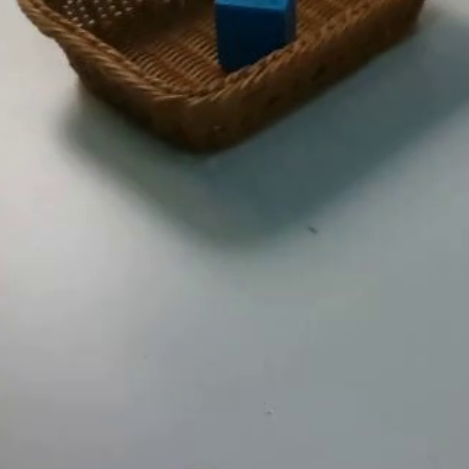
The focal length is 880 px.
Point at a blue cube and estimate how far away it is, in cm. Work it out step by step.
Pixel: (255, 3)
Opposite edges: (216, 18), (294, 18)
Apparent size = 294 - 216 = 78 px
Real size ≈ 5.4 cm
Distance from the camera = focal length · real size / apparent size = 880 · 5.4 / 78 = 60.9 cm
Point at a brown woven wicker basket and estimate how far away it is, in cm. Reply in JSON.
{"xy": [125, 5], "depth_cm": 67.4}
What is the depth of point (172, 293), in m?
0.516
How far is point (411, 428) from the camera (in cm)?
45.6
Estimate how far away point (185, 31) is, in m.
0.683
